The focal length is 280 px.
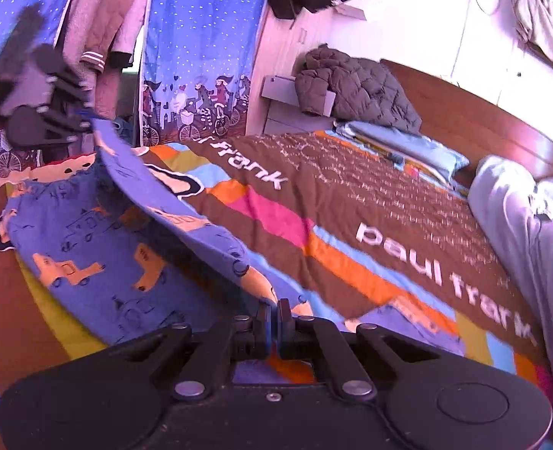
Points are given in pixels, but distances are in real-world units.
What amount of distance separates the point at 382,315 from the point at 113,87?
1107 mm

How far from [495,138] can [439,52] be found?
64.0 centimetres

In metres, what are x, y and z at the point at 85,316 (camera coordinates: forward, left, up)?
(0.183, 0.153, -0.071)

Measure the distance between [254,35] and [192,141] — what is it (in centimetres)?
82.9

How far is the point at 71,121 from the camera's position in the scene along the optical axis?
9.25 inches

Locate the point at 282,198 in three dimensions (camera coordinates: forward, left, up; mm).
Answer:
(516, -10, 48)

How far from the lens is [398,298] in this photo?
350mm

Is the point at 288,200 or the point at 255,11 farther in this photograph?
the point at 255,11

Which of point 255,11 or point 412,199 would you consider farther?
point 255,11

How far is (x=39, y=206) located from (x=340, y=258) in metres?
0.405

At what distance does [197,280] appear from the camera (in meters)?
0.254

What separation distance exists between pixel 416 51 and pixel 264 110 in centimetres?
107.8

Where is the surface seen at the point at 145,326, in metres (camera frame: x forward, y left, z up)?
(0.198, 0.103, -0.079)

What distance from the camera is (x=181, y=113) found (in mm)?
1012

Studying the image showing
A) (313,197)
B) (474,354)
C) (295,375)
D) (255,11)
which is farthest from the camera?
(255,11)

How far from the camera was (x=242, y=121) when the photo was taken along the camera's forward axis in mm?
1327

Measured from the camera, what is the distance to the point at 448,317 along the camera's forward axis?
0.336m

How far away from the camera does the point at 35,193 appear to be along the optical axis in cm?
26.2

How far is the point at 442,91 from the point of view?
4.495 ft

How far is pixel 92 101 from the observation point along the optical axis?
77.3 centimetres

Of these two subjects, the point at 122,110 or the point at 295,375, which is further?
the point at 122,110

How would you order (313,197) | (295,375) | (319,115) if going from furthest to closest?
(319,115) → (313,197) → (295,375)

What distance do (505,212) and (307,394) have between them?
2.964 ft
